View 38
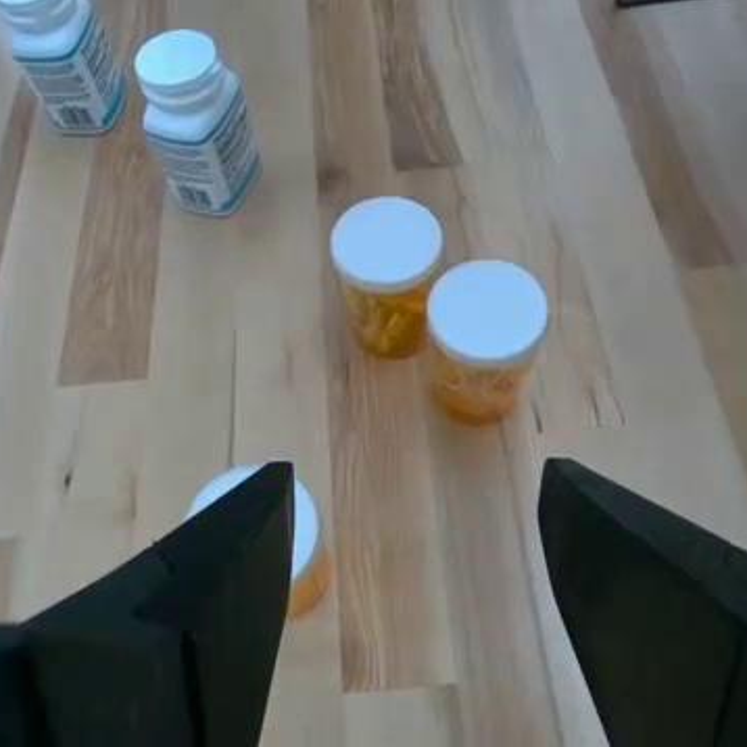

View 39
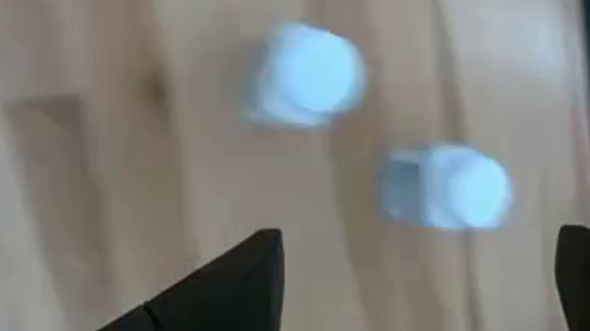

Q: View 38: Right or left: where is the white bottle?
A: left
